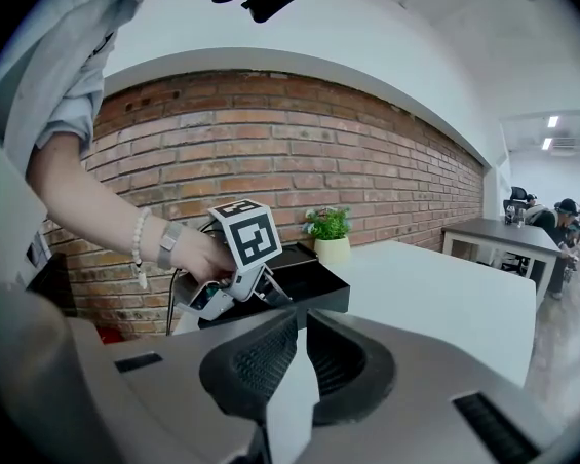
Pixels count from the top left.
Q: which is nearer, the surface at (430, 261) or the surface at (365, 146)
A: The surface at (430, 261) is nearer the lens.
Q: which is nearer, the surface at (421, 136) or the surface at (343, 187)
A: The surface at (343, 187) is nearer the lens.
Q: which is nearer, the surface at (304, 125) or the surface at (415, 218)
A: The surface at (304, 125) is nearer the lens.
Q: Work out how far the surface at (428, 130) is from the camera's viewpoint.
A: That's 69.4 centimetres.
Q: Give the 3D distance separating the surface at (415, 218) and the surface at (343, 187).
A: Just about 54.2 centimetres.
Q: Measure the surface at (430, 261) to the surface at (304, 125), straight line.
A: 66.0 centimetres
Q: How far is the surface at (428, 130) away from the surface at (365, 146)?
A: They're about 66.4 centimetres apart.
